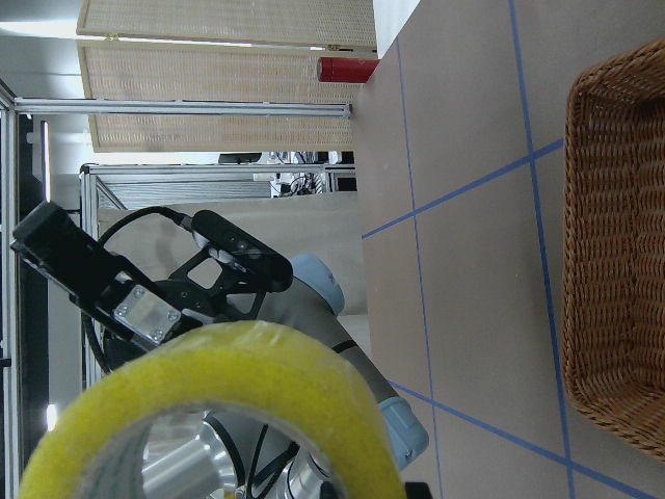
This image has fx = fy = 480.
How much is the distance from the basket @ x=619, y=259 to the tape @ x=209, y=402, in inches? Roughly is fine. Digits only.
20

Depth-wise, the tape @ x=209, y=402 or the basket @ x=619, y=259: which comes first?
tape

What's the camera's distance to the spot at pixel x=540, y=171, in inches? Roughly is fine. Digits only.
25

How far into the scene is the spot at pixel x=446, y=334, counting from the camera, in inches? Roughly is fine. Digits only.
36

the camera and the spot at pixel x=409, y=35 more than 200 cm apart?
No

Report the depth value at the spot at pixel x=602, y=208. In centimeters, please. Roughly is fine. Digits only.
48

